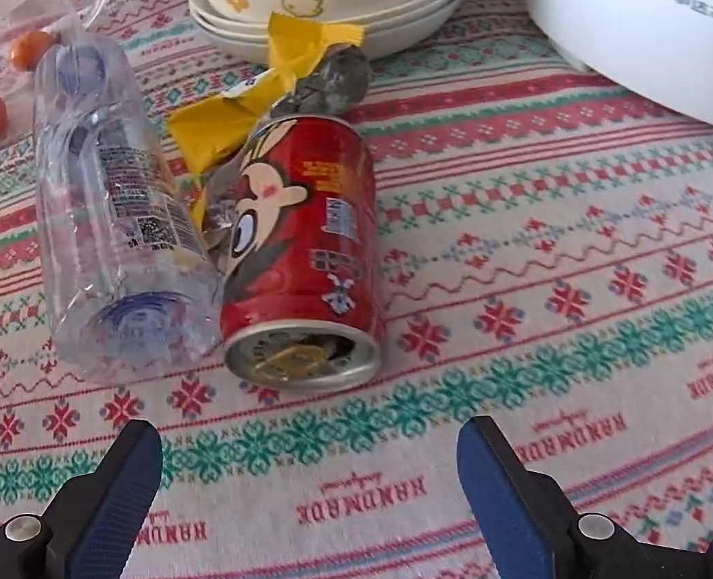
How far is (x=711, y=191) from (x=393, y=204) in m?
0.159

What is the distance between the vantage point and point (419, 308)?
0.584 ft

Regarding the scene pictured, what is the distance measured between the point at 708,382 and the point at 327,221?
0.148 meters

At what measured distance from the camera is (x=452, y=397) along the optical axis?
0.159m

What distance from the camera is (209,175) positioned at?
19.7cm

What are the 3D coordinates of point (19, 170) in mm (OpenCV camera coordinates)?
(-205, -74, 252)

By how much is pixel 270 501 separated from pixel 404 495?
0.042 m

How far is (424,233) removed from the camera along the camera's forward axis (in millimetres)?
196

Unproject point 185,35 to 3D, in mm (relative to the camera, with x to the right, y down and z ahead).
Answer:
(-118, -181, 308)

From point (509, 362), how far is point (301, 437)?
0.073 m

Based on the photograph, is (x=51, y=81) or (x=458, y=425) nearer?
(x=458, y=425)

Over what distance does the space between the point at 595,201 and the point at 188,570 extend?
0.210 metres

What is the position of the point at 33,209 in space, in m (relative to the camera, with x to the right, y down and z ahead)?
(-0.174, -0.044, 0.230)

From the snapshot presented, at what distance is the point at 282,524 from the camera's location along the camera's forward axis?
5.59 inches

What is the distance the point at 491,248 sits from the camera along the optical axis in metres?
0.189

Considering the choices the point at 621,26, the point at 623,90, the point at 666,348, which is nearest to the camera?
the point at 666,348

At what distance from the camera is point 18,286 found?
0.201m

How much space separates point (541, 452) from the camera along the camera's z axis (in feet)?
0.478

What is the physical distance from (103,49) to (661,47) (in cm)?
28.9

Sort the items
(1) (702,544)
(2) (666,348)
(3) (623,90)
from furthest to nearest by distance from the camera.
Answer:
(3) (623,90)
(2) (666,348)
(1) (702,544)

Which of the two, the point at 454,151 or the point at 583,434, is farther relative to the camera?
the point at 454,151

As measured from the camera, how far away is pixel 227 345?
0.447 ft

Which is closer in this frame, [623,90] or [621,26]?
[621,26]
